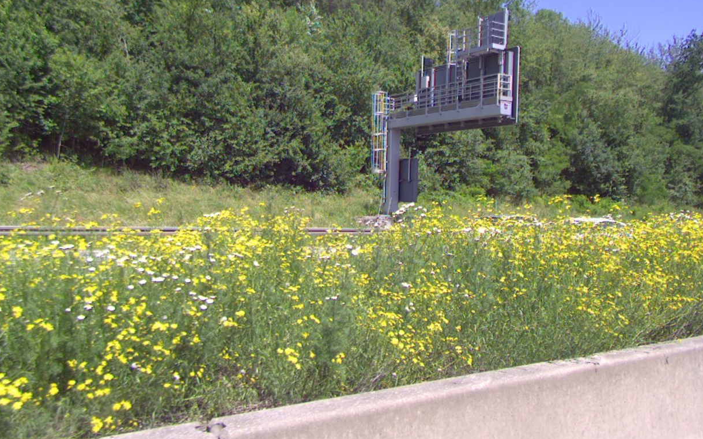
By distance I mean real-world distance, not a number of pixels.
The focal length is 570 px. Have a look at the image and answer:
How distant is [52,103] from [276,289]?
3092 cm

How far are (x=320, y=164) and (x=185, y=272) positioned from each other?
33.7 metres

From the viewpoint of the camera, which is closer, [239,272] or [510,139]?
[239,272]

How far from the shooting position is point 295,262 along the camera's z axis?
118 inches

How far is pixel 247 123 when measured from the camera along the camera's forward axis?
31963 mm

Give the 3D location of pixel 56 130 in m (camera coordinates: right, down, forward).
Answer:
(-16.68, -4.83, 30.82)

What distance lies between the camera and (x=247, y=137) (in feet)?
111

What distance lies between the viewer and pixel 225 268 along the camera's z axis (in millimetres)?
2854

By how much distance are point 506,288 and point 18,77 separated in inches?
1216

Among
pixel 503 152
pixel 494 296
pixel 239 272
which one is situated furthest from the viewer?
pixel 503 152

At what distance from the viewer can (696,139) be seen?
235 feet

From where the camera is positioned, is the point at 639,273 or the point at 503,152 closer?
the point at 639,273

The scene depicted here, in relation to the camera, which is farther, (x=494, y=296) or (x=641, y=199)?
(x=641, y=199)

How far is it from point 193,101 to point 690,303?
31.1 meters

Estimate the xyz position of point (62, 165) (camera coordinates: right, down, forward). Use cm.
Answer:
(-1412, -252, 2668)

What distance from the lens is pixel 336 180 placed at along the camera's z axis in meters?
36.7

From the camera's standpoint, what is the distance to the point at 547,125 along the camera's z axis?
65.6m

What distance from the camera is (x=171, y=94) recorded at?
3048cm

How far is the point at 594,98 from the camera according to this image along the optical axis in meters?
57.4

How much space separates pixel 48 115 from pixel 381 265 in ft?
100

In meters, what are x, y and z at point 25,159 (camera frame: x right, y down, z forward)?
(-16.98, -2.99, 28.27)

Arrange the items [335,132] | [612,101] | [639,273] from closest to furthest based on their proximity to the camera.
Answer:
[639,273] < [335,132] < [612,101]

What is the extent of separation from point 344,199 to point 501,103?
34.4 ft
